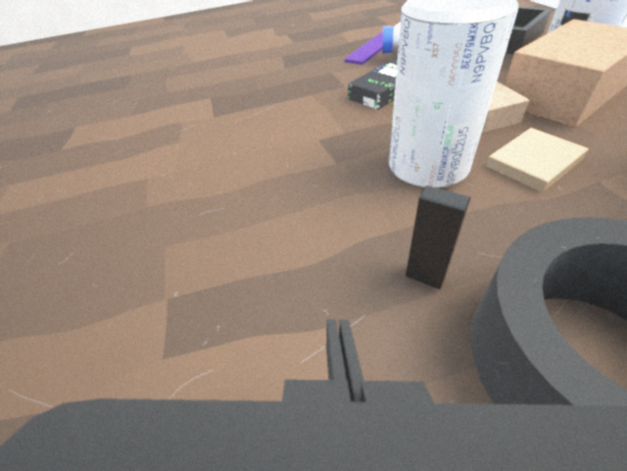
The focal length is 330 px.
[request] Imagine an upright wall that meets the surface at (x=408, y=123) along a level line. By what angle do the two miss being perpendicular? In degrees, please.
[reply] 90
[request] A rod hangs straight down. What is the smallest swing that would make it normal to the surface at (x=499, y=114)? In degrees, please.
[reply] 90
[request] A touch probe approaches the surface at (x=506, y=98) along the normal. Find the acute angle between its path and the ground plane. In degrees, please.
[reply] 90
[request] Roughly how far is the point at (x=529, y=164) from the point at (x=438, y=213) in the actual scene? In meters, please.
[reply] 0.150
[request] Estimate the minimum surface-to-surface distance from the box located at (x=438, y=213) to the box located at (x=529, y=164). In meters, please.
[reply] 0.116
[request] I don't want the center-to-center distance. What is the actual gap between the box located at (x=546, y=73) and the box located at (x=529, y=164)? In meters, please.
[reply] 0.044
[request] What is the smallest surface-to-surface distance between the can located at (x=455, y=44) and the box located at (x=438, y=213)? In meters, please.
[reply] 0.077
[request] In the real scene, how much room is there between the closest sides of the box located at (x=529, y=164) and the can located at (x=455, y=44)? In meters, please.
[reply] 0.013
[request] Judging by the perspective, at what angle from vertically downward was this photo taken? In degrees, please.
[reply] 43
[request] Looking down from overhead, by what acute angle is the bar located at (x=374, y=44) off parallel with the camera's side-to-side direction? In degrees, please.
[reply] 56
